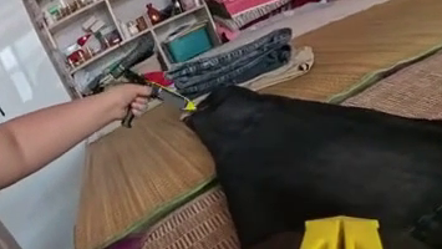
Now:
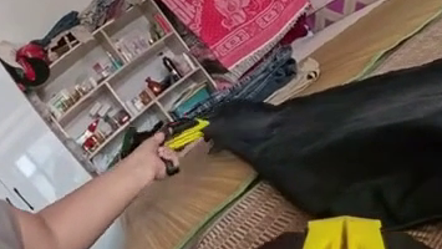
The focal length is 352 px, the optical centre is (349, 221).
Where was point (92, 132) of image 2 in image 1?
[80, 46]
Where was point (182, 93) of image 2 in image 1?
[180, 27]
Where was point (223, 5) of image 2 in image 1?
out of view
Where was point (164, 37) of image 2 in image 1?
out of view
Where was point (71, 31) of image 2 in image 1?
out of view
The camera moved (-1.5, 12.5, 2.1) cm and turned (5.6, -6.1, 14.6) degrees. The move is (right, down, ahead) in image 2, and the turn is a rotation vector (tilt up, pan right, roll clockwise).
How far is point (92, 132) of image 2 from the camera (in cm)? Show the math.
In image 1: (80, 46)
Lens distortion: too large to triangulate
Estimated depth ≈ 252.7 cm
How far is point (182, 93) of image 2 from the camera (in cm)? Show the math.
In image 1: (180, 27)
Lens distortion: too large to triangulate
Estimated depth ≈ 290.5 cm
